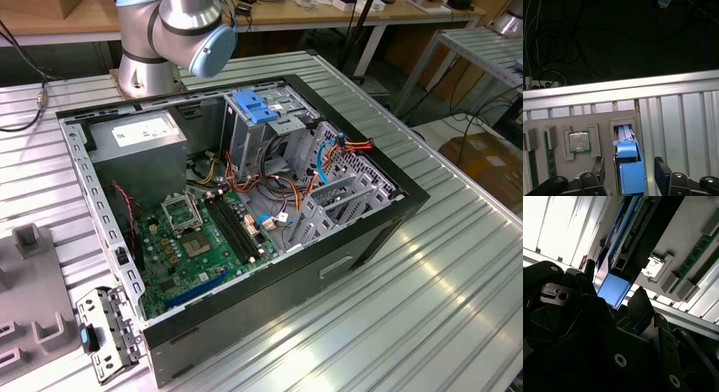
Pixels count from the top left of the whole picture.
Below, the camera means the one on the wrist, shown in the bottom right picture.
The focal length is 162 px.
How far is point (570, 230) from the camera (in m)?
0.262
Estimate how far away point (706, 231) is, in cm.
24.5
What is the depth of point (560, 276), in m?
0.104
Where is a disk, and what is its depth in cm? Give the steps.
Position in the image: (614, 288)
Edges: (602, 283), (623, 295)
Span in the image = sqrt((623 - 602)**2 + (295 - 283)**2) = 24 px
True span ~ 2.0 cm
Depth = focal length * true span / span in the image = 162 * 2.0 / 24 = 13.5 cm
